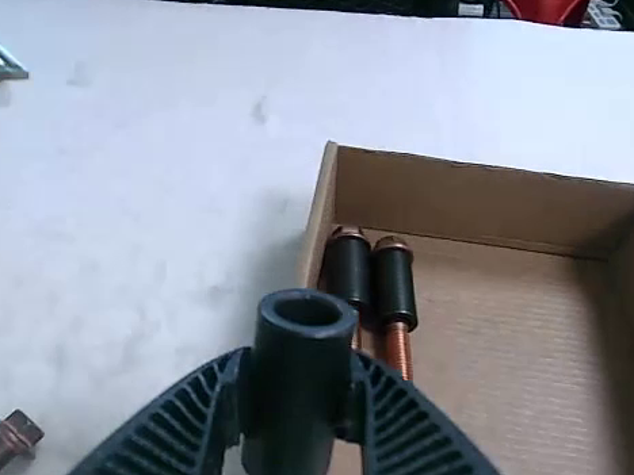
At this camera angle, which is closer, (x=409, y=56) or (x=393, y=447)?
(x=393, y=447)

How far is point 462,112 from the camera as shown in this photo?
1.251 ft

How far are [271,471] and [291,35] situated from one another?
0.36 metres

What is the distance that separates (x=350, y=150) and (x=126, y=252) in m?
0.12

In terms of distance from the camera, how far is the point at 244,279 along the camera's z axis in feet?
0.93

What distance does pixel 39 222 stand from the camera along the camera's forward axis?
0.30 meters

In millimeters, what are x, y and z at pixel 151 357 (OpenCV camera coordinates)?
(-69, 50, 253)

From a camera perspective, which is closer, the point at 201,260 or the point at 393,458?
the point at 393,458

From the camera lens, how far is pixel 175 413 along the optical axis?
0.11 m

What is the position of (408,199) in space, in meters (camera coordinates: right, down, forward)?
(0.043, -0.018, 0.287)

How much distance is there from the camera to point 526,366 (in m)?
0.26

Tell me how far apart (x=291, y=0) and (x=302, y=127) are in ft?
1.25

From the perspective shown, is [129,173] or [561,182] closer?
[561,182]

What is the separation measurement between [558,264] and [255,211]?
0.15 m

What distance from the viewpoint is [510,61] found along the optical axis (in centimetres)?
42.7

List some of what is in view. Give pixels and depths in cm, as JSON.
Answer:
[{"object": "black sleeve", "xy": [302, 340], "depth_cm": 11.3}, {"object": "cardboard box", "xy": [481, 196], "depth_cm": 27.8}]

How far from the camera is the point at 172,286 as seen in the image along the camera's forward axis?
0.915 feet

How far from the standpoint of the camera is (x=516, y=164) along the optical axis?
349 millimetres
